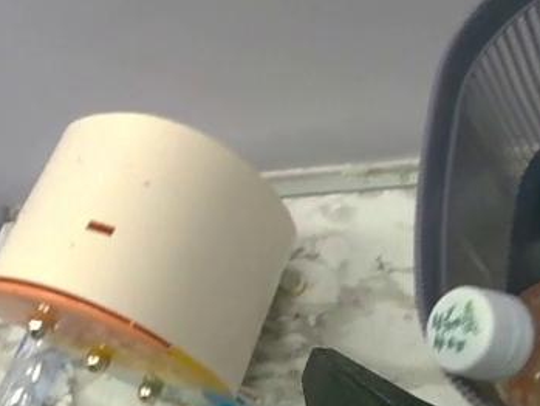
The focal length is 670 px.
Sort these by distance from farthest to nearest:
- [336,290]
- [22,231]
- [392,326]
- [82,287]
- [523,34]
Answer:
1. [336,290]
2. [392,326]
3. [22,231]
4. [82,287]
5. [523,34]

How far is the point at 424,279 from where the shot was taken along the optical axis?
280mm

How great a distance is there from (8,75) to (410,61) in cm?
44.1

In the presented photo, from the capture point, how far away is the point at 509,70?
0.36 meters

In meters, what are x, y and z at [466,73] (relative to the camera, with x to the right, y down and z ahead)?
(0.088, -0.058, 0.342)

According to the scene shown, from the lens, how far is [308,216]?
2.398 ft

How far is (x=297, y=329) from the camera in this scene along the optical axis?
65.4 cm

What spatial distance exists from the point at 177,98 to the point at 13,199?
466 mm

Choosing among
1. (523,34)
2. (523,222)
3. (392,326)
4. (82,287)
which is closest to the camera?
(523,34)

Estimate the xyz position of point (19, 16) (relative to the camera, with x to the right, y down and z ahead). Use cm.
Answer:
(-25.3, -18.9, 66.3)

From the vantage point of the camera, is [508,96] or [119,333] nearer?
[508,96]

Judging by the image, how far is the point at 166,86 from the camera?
70.8 cm

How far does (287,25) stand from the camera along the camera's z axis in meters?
0.60

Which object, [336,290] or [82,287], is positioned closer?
[82,287]

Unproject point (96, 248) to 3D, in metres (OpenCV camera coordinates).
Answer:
(-0.128, 0.033, 0.481)

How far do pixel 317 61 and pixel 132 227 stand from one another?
0.24m

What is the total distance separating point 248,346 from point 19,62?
0.41 metres

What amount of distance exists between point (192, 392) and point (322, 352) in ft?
1.56

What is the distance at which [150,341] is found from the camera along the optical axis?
0.47m

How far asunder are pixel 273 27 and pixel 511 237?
30.7 centimetres

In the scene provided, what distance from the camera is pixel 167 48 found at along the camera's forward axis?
25.88 inches

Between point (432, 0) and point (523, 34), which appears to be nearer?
point (523, 34)

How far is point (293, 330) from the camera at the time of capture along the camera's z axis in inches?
25.85
